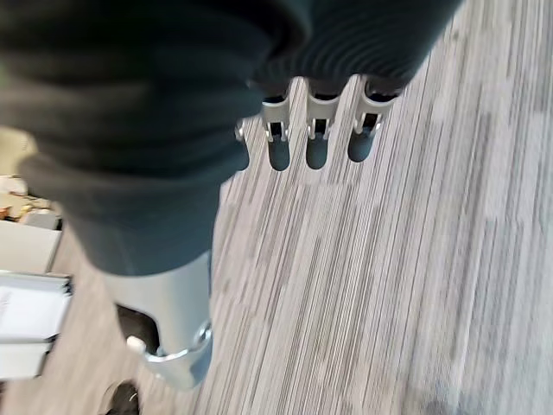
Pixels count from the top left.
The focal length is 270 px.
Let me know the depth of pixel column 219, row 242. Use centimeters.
120.1 cm
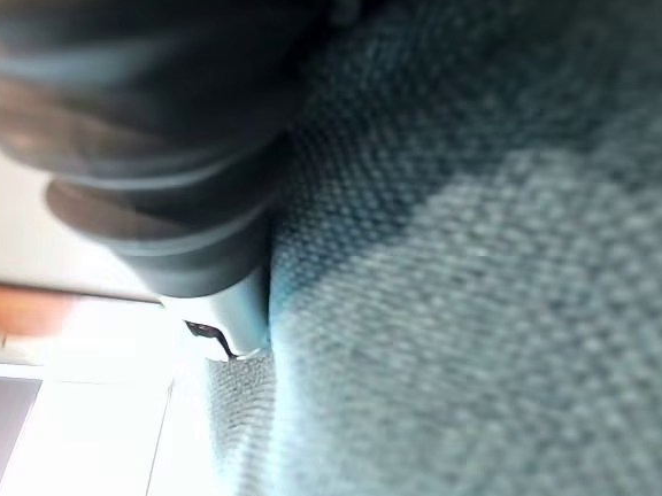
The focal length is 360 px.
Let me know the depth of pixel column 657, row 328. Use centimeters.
4.9 cm
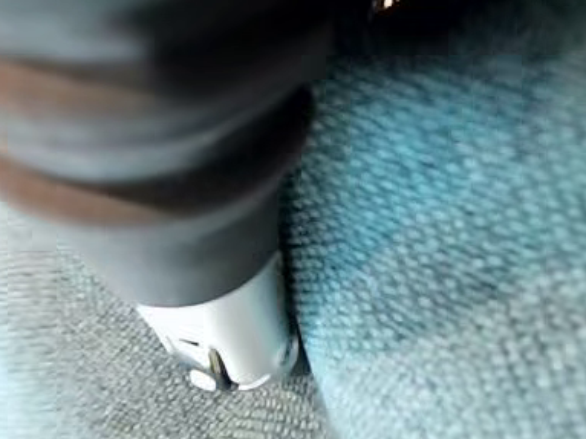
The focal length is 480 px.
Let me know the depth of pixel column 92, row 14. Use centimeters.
3.9 cm
